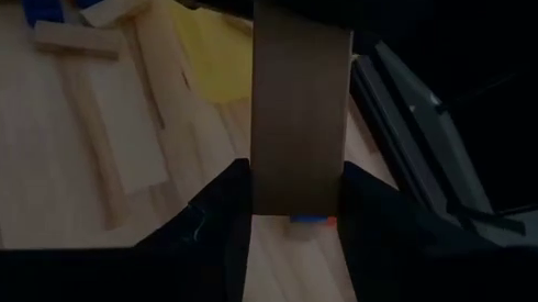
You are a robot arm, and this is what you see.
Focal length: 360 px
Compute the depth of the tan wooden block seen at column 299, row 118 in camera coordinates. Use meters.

0.095 m or so.

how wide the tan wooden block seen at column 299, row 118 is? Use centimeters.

It's about 2.5 cm across.

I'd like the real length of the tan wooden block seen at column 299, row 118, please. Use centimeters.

Approximately 5.2 cm.

